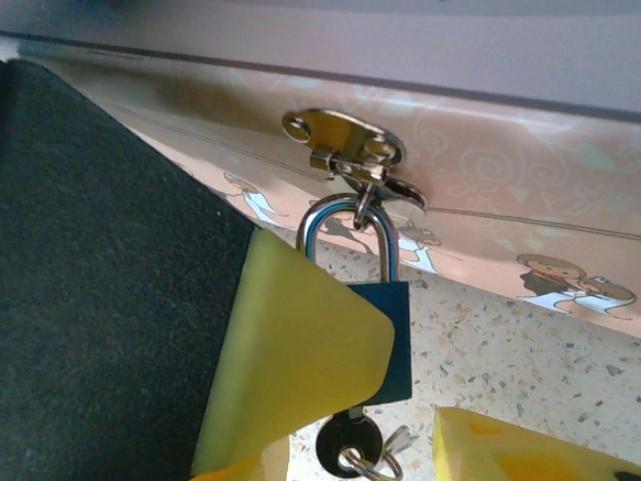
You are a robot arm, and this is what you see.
Q: Give the lateral move that would center the gripper on the padlock located at <401, 343>.
A: 8 mm right.
Q: What's the straight-line gap from fingertip to the key located at <350, 443>?
A: 6 mm.
Q: How much do I need to move up or down, in my own frame, to center the gripper on the padlock located at <401, 343>?
A: 20 mm up.
